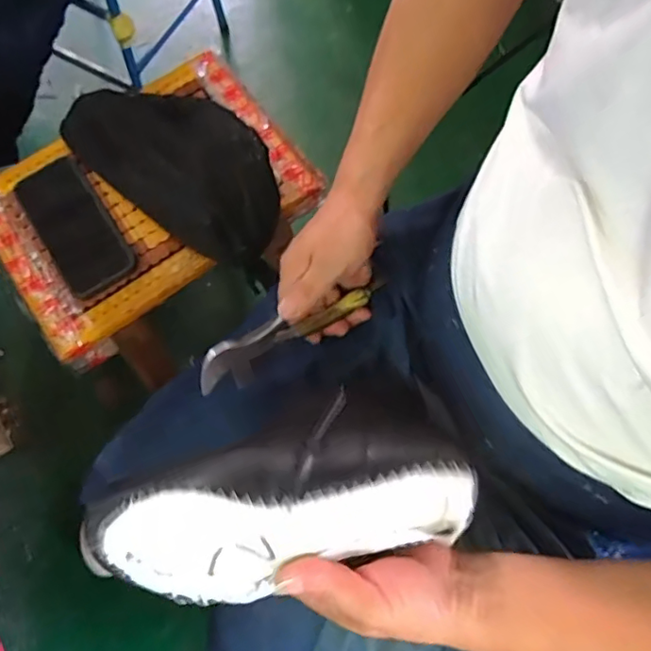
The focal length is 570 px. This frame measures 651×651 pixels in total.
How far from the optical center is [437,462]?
35.0 cm

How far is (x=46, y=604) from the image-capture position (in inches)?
36.81

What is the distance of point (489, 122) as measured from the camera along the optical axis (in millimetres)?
833

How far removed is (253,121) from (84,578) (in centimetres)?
82.3

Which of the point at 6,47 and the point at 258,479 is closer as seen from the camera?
the point at 258,479

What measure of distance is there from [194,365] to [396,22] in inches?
13.44

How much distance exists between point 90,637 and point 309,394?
0.77 meters

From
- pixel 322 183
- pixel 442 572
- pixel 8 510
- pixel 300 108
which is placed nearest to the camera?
pixel 442 572

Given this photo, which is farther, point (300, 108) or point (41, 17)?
point (300, 108)

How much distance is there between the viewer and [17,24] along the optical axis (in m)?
0.80

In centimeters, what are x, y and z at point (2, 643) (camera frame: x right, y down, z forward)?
(-54.6, 53.8, 90.0)

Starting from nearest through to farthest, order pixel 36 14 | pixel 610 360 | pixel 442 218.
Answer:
pixel 610 360 < pixel 442 218 < pixel 36 14

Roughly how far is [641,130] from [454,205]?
0.823 feet

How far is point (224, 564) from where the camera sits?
320 millimetres

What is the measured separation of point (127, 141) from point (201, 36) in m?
0.89

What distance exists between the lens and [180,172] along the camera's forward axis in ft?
1.90

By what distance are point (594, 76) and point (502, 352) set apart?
0.531ft

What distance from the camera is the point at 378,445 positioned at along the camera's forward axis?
14.11 inches

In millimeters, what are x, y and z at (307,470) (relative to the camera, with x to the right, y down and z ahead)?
(-12, 88, 343)

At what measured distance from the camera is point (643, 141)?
27.7 centimetres

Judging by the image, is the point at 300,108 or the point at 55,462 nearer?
the point at 55,462

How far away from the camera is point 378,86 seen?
1.449 ft

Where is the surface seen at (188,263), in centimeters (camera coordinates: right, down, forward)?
(-15.4, -6.8, 62.0)
